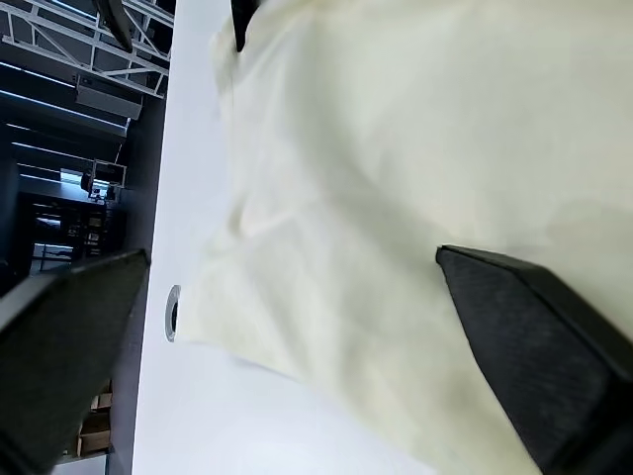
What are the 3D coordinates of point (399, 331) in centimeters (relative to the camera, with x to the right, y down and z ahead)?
(2.9, 2.7, 10.2)

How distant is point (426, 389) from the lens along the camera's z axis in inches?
3.62

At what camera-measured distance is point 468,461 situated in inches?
3.13

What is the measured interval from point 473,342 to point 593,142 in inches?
2.25

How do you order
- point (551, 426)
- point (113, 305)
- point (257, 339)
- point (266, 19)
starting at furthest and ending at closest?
point (266, 19) > point (257, 339) > point (113, 305) > point (551, 426)

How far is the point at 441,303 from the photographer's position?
0.095 meters

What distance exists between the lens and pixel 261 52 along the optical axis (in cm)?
23.5

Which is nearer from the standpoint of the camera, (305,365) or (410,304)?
(410,304)

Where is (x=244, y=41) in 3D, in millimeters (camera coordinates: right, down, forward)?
(-63, -187, 268)

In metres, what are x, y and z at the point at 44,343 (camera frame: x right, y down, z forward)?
(-0.052, 0.018, 0.057)

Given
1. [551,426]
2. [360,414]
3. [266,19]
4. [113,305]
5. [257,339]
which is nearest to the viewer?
[551,426]

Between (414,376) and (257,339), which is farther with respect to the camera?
(257,339)

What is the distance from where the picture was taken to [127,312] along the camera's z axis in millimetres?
85

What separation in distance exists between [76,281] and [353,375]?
90mm

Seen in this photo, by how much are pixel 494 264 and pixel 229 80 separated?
0.300m

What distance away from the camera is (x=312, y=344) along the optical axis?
5.21 inches

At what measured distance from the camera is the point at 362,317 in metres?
0.112

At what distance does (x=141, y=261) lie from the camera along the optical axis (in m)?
0.092

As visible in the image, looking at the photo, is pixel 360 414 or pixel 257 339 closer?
pixel 360 414

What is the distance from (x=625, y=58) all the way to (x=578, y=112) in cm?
1.4

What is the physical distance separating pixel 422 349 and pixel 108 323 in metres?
0.090

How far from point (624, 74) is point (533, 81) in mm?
21

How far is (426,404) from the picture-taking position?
9.1 centimetres
